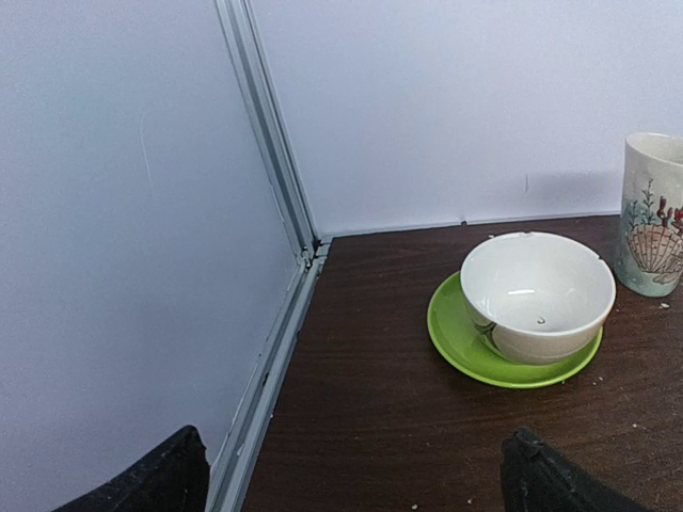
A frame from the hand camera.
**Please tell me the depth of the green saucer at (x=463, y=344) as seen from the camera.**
27.2 centimeters

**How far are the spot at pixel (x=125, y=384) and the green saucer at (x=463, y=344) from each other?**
25.2 centimeters

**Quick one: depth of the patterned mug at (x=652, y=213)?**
22.6 centimeters

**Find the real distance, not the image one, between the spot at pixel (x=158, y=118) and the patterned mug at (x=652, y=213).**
41.9 centimeters

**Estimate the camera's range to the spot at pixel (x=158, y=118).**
24.9 centimeters

